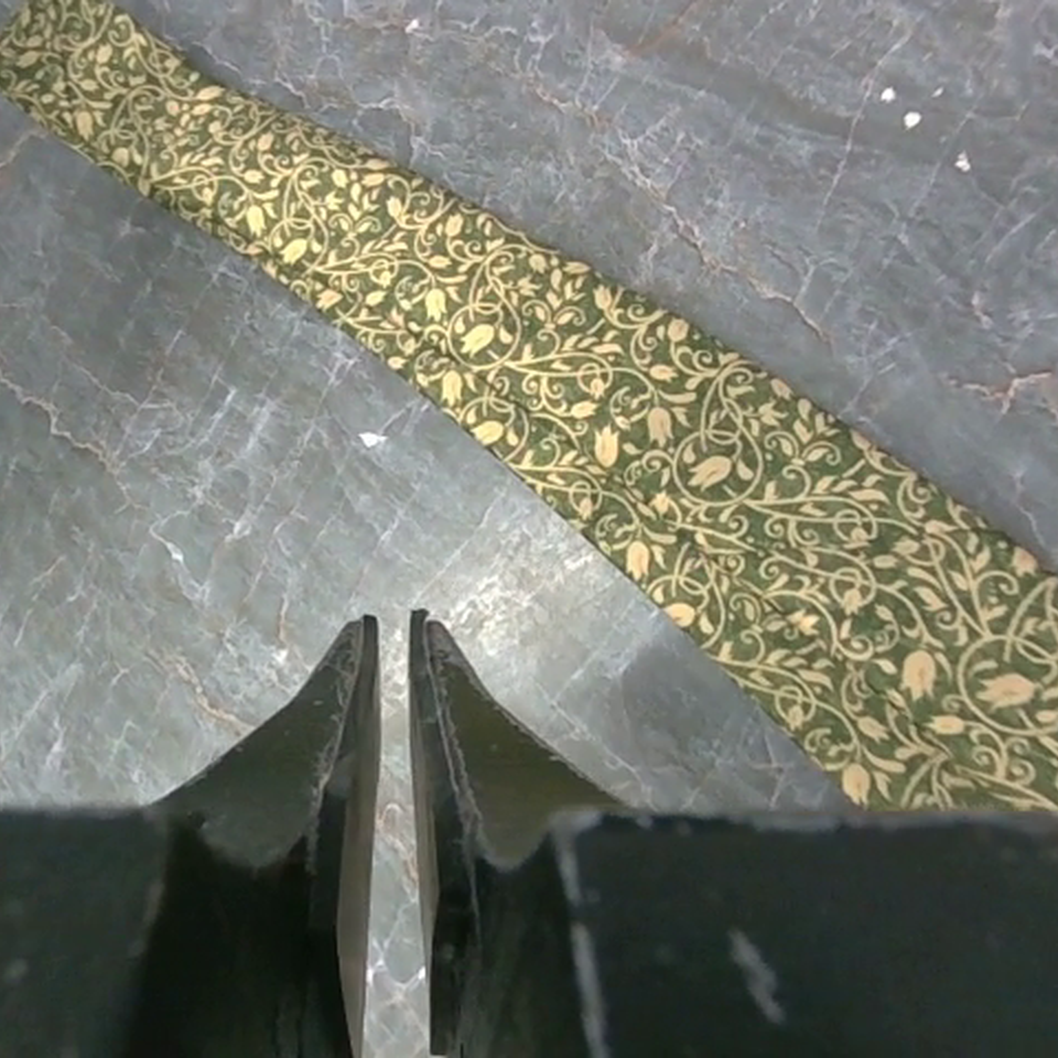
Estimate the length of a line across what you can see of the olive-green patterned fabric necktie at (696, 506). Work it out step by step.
Real size ≈ 4.9 cm
Endpoints: (637, 583), (788, 391)
Size in pixels = sqrt((788 - 637)^2 + (583 - 391)^2) = 244 px
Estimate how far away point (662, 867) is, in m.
0.033
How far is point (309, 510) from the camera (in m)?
0.240
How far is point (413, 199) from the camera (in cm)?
23.0
